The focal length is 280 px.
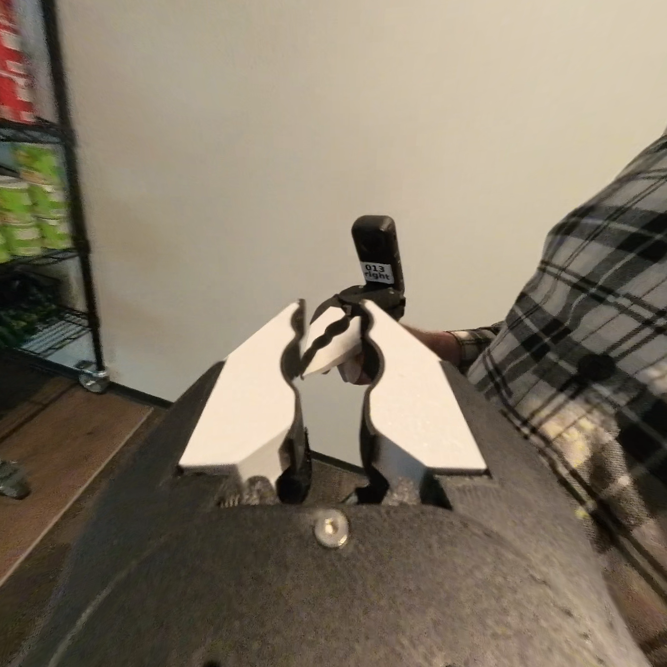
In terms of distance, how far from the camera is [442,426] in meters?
0.071

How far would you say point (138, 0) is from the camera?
0.590 metres

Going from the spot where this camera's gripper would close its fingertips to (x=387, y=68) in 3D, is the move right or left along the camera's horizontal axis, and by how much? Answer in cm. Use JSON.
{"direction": "right", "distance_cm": 11.6}

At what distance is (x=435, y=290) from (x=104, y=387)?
4.619 ft

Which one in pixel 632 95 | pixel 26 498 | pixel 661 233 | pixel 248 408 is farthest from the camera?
pixel 26 498

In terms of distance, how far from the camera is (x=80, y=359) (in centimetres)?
117.4

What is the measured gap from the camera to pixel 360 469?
4.350 feet

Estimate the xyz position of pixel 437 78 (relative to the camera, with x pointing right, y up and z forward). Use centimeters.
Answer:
(22.3, 54.6, 60.0)

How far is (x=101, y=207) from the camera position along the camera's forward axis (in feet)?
2.721

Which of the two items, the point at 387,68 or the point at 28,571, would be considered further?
the point at 28,571

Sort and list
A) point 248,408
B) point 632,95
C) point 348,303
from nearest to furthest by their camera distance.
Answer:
point 248,408 < point 348,303 < point 632,95

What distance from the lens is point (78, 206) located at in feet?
2.680

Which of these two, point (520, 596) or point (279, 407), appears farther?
point (279, 407)

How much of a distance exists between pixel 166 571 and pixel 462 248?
86.7 cm

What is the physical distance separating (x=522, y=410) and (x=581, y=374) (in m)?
0.043

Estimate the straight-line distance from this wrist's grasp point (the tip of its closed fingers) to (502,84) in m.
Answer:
0.766

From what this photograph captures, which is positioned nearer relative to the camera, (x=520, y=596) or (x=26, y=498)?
(x=520, y=596)

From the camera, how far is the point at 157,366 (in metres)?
1.149

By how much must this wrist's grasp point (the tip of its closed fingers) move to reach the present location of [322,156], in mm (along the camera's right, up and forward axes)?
(-27, 426, 546)

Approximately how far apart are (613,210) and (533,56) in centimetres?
63.1

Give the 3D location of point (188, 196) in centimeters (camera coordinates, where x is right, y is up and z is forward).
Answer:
(-40.8, 38.6, 78.5)

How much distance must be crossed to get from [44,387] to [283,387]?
5.363 ft

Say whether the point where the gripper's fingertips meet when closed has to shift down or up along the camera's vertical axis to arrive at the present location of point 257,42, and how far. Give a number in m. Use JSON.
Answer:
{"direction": "up", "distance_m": 0.610}

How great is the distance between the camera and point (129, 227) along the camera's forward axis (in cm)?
85.4

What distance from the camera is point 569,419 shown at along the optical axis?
0.560 feet

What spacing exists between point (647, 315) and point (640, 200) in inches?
3.53

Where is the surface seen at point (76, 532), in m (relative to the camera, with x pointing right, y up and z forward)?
(-0.797, -0.618, 0.868)
